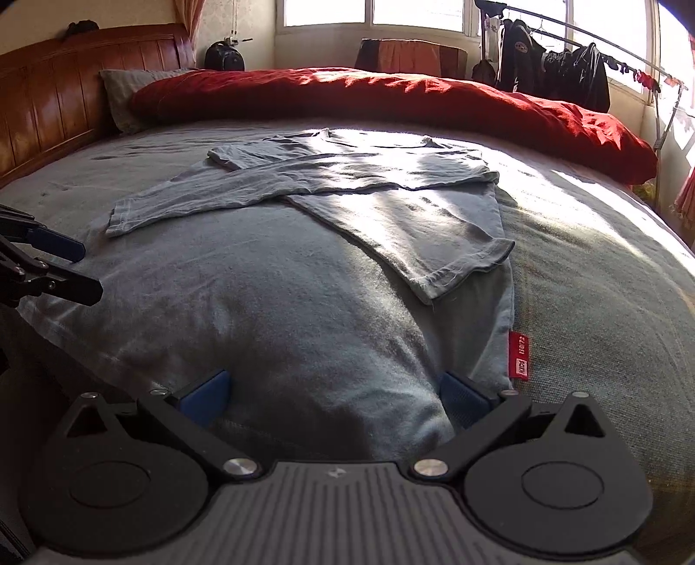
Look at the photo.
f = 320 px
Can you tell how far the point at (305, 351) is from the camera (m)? 0.150 m
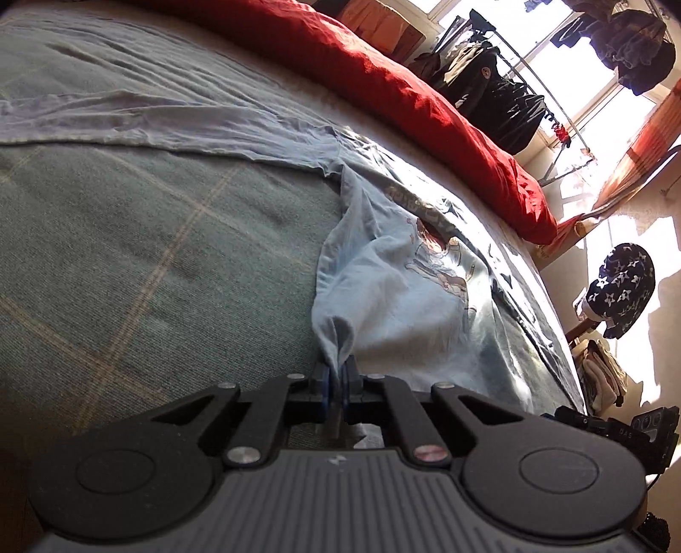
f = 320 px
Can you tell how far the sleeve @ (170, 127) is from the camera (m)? 0.250 m
